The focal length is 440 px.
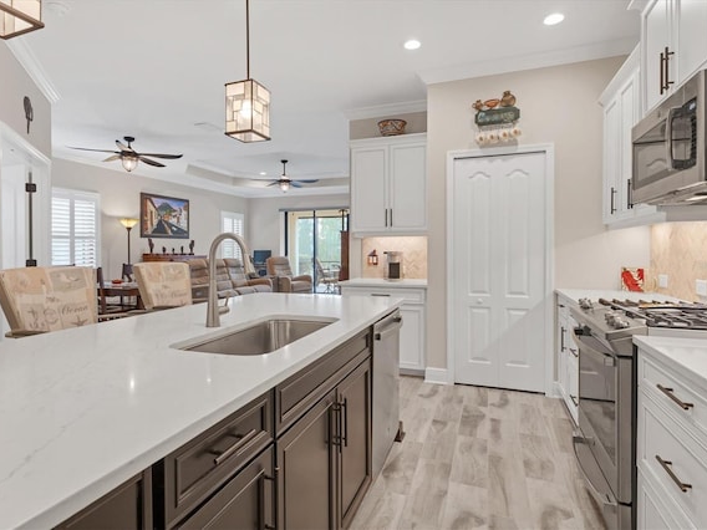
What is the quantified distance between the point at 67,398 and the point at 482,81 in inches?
157

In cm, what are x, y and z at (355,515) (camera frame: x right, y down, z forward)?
(1, 116, 204)

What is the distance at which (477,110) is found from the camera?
391 cm

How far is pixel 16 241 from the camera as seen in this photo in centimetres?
410

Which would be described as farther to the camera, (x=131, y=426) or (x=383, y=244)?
(x=383, y=244)

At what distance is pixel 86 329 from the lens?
174cm

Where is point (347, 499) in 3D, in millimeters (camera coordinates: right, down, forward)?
(-24, 974, 1821)

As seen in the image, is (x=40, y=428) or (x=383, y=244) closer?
(x=40, y=428)

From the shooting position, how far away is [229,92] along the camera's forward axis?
8.49ft

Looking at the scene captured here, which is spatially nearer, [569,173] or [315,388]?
[315,388]

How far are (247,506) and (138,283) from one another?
2213 millimetres

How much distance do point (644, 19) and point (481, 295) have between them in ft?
7.38

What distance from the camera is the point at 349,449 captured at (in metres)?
1.83

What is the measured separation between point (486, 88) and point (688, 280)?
7.37 ft

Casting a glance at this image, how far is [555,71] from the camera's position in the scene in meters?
3.72

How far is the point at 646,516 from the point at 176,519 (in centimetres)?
176

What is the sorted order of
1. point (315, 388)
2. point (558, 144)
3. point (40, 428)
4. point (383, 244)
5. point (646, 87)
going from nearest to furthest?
point (40, 428), point (315, 388), point (646, 87), point (558, 144), point (383, 244)

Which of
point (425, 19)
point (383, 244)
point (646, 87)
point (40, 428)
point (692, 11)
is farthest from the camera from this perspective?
point (383, 244)

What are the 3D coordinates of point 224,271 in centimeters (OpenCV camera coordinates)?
(-226, 12, 761)

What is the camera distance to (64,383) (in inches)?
40.2

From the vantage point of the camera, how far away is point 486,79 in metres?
3.93

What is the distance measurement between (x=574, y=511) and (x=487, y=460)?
55cm

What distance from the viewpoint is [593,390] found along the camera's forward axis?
219 cm
